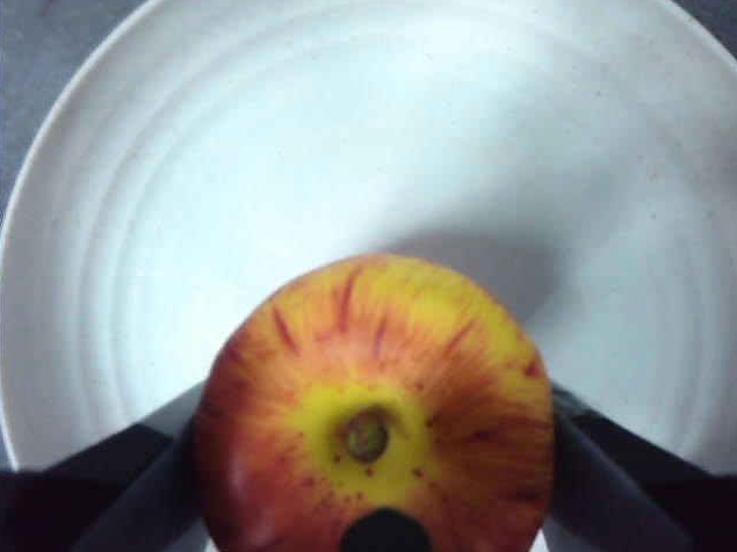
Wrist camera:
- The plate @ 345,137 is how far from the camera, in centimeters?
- That's 14.3 centimeters.
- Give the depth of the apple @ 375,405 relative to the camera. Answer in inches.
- 3.3 inches from the camera.
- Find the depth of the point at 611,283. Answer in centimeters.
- Estimated at 13.7 centimeters.
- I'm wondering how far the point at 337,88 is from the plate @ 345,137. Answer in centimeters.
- Best guess: 1.3 centimeters.
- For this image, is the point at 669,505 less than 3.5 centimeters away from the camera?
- No
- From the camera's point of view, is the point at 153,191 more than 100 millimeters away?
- Yes
